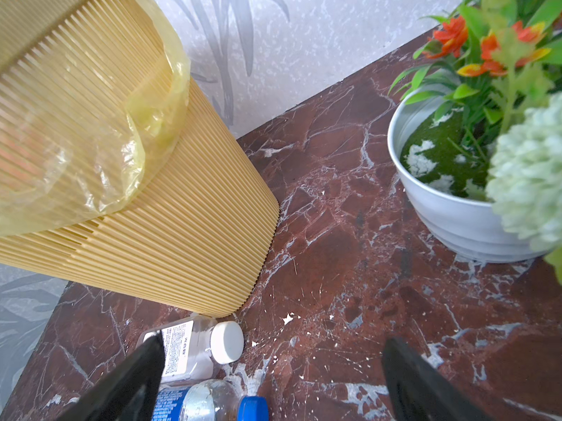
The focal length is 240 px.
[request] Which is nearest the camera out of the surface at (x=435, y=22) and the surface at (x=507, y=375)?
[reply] surface at (x=507, y=375)
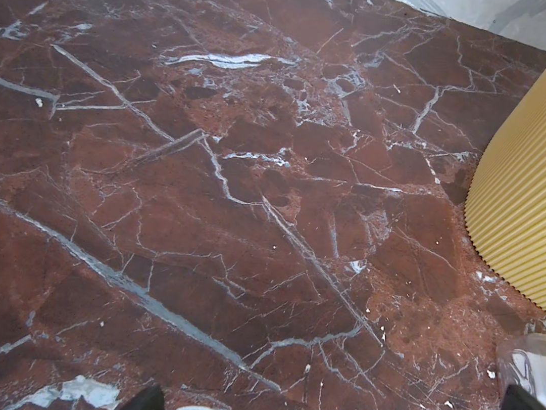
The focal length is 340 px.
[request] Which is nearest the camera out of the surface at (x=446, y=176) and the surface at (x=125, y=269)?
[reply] surface at (x=125, y=269)
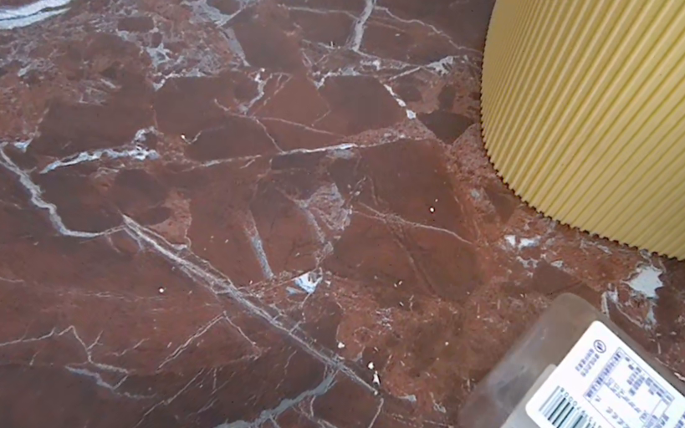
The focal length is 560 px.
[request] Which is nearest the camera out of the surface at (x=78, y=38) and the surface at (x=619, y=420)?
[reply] surface at (x=619, y=420)
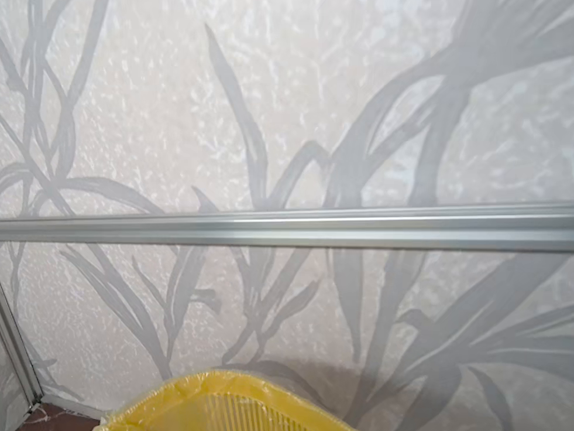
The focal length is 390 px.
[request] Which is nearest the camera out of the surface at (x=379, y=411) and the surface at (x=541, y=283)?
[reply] surface at (x=541, y=283)
